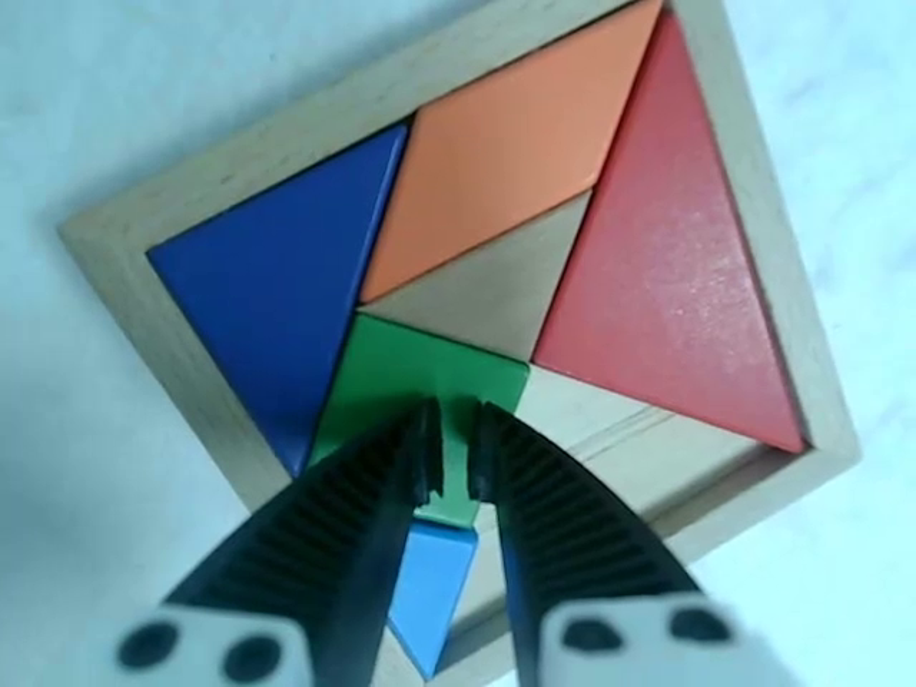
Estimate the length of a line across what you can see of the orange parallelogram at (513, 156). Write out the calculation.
True size ~ 2.6 cm
Endpoints: (475, 81), (542, 213)
Size in pixels = sqrt((542 - 475)**2 + (213 - 81)**2) = 148 px
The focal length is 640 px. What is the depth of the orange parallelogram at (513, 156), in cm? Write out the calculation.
Depth = focal length * true size / size in pixels = 640 * 2.6 / 148 = 11.2 cm
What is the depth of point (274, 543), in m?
0.090
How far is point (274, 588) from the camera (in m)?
0.083
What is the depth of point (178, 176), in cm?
10.6
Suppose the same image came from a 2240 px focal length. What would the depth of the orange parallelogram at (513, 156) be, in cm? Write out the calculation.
Depth = focal length * true size / size in pixels = 2240 * 2.6 / 148 = 39.4 cm
